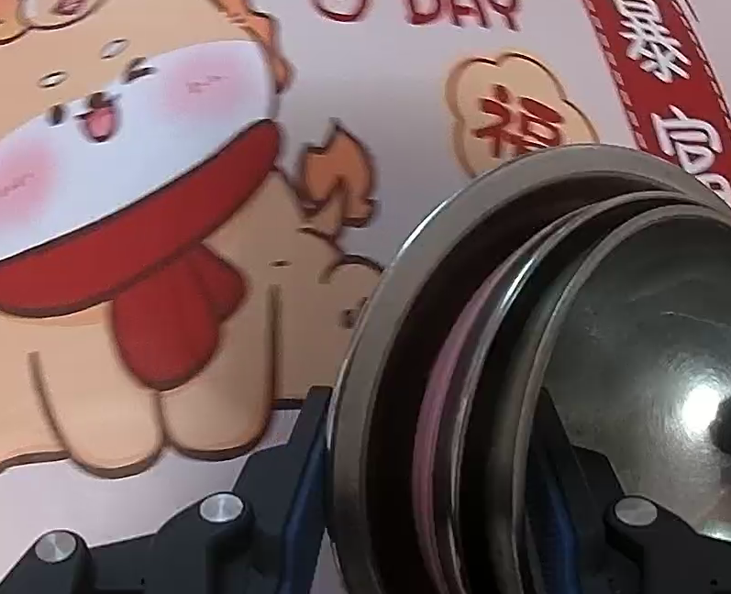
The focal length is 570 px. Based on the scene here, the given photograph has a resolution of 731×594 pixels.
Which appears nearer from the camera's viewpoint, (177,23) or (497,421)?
(497,421)

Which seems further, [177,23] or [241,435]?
[177,23]

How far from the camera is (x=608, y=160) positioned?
12.4 cm

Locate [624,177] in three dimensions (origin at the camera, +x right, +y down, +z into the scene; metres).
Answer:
(0.063, -0.029, 0.124)

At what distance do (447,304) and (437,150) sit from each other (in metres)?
0.15

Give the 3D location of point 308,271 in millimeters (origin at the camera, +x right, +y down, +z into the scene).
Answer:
(-23, -10, 224)

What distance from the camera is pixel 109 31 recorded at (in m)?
0.23

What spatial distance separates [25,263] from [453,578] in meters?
0.20

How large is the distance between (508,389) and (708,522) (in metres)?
0.09

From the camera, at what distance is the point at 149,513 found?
0.19 m

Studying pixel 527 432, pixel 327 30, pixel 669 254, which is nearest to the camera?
pixel 527 432

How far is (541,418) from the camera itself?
100mm

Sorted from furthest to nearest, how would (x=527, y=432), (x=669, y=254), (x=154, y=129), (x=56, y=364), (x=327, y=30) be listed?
(x=327, y=30)
(x=154, y=129)
(x=56, y=364)
(x=669, y=254)
(x=527, y=432)

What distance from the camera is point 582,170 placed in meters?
0.12

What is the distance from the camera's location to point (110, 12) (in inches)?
8.98

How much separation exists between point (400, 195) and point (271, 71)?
0.269 feet

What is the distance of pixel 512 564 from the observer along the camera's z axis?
8.9cm

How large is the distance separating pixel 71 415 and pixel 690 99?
0.37m

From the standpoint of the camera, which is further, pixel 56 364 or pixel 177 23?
pixel 177 23

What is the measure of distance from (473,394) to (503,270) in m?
0.03

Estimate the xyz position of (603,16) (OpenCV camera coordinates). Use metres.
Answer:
(0.143, -0.170, 0.290)

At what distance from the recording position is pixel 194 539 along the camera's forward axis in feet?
0.24

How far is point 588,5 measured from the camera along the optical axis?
0.29 metres
